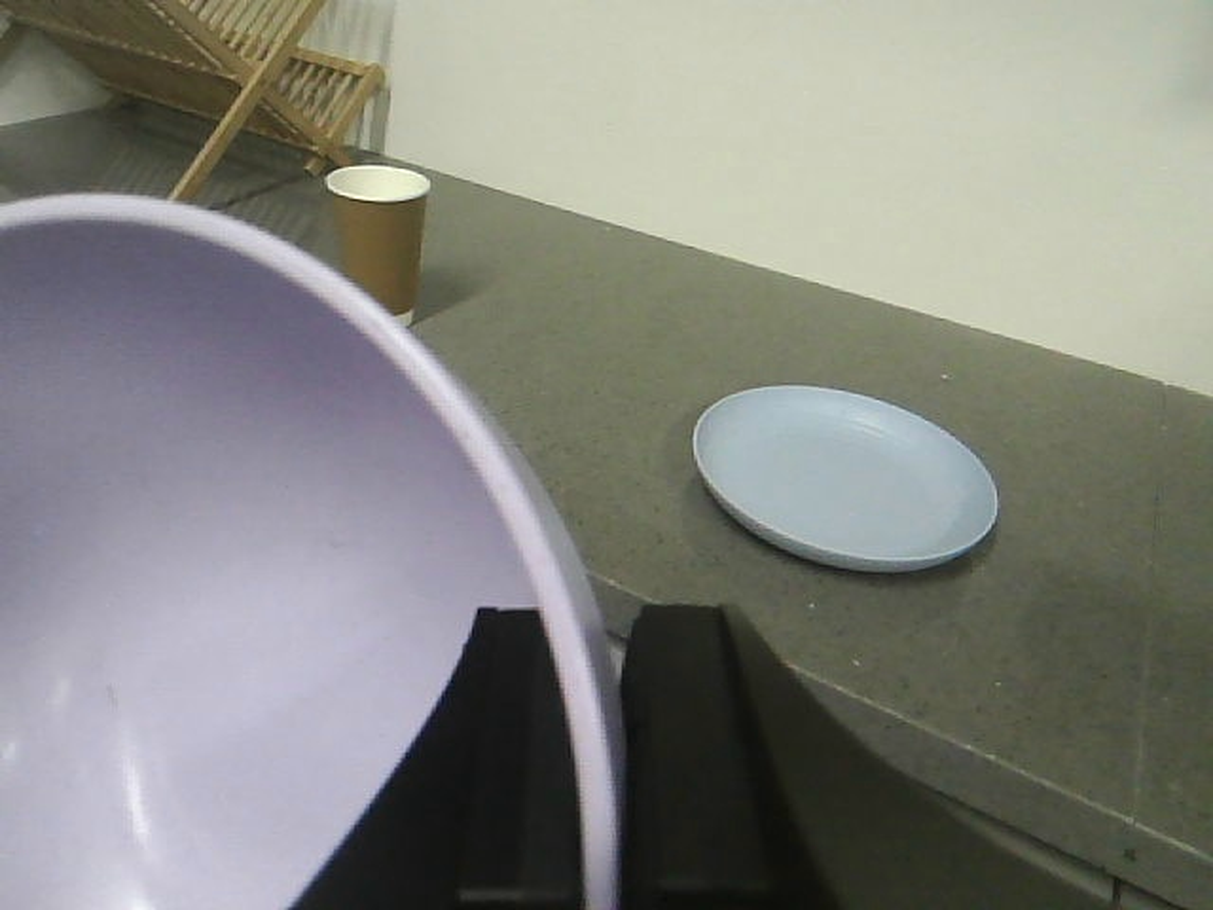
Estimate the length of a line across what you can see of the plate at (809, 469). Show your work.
Actual size ≈ 21.9 cm
Endpoints: (694, 438), (993, 520)
Size in pixels = √((993 - 694)² + (520 - 438)²) = 310 px
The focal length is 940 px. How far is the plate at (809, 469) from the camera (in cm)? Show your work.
Distance = focal length · actual size / size in pixels = 940 · 21.9 / 310 = 66.4 cm
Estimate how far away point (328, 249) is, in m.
1.01
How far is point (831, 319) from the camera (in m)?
1.00
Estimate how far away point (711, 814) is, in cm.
7.8
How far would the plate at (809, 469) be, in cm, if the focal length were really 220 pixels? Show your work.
Distance = focal length · actual size / size in pixels = 220 · 21.9 / 310 = 15.5 cm
